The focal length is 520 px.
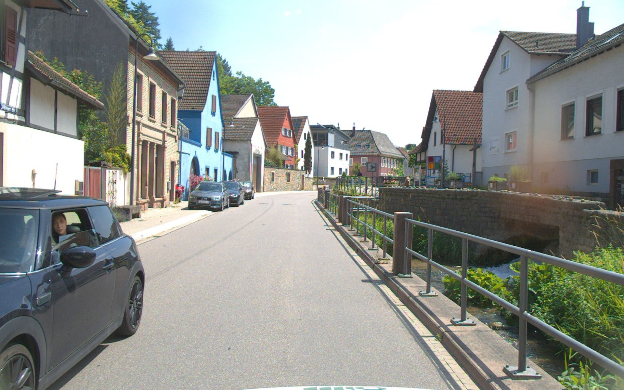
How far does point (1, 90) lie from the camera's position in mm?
11095

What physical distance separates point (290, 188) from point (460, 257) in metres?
56.1

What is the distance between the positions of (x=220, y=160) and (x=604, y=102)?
109 ft

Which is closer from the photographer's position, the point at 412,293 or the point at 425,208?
the point at 412,293

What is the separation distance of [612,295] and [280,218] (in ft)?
61.3

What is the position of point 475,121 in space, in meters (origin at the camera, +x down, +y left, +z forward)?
(-6.06, -14.34, 47.35)

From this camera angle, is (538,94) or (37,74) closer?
(37,74)

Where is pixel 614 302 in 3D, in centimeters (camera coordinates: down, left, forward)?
(141, -398, 703)

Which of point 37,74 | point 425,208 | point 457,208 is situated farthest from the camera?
point 425,208

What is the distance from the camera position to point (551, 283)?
8902mm

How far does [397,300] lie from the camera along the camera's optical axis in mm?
7887

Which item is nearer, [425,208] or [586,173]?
[425,208]

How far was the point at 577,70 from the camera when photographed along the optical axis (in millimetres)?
26378

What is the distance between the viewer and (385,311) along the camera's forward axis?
6929 mm

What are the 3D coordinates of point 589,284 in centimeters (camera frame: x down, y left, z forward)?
(124, -381, 735)

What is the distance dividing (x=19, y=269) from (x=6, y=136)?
28.9ft

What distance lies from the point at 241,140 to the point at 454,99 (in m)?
22.7

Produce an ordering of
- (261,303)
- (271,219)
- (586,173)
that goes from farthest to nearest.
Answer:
(586,173)
(271,219)
(261,303)

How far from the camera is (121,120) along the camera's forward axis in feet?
70.5

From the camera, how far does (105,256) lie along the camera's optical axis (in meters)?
4.16

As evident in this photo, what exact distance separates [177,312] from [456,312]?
138 inches

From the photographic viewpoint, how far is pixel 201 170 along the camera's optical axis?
40.7m

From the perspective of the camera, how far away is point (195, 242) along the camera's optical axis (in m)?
14.4
